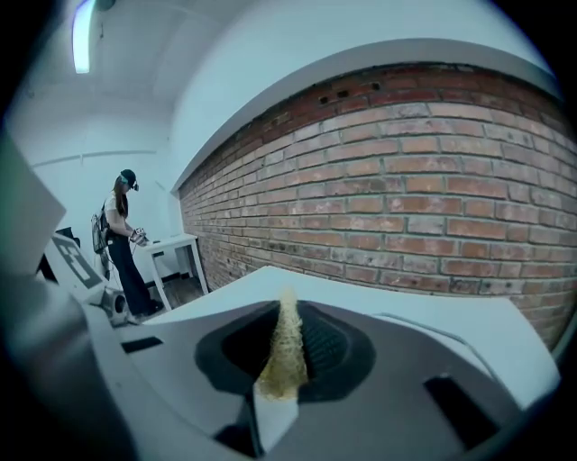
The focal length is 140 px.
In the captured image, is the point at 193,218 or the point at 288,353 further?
the point at 193,218

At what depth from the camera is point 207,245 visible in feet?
3.900

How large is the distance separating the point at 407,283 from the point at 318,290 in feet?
0.968

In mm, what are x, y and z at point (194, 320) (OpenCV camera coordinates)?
(-55, 51, 61)

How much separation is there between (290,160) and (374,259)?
0.479 meters

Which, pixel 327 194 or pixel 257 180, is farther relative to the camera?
pixel 257 180

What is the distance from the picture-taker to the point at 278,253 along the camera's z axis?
641 mm

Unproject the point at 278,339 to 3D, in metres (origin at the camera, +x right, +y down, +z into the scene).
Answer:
(-0.009, 0.084, 0.090)

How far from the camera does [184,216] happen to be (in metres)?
1.622

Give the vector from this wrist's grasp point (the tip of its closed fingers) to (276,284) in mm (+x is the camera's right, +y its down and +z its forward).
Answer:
(-33, 99, 282)

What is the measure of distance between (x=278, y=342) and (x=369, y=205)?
0.420m

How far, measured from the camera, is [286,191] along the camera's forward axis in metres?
0.552

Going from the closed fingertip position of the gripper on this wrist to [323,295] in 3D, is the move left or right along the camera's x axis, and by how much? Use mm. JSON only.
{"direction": "right", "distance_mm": 90}

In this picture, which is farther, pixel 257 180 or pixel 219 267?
pixel 219 267

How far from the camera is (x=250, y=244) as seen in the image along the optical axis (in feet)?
2.501

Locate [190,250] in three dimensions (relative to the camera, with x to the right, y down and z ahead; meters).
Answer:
(-1.323, 0.239, 1.576)

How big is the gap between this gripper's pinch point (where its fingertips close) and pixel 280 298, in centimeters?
1.0

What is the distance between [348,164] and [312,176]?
0.135 meters

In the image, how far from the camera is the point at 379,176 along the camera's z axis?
345 millimetres

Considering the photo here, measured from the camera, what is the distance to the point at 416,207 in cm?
29.9

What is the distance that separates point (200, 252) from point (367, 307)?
163.9cm

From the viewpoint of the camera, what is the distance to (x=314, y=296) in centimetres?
31.8

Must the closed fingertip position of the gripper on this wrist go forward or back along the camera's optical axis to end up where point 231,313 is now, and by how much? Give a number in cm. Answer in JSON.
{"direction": "back", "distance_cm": 2.7}

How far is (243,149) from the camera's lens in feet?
2.189

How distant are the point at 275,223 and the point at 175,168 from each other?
1.580 meters

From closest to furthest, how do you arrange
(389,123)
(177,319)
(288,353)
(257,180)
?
(288,353), (177,319), (389,123), (257,180)

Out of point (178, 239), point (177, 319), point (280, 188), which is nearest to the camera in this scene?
point (177, 319)
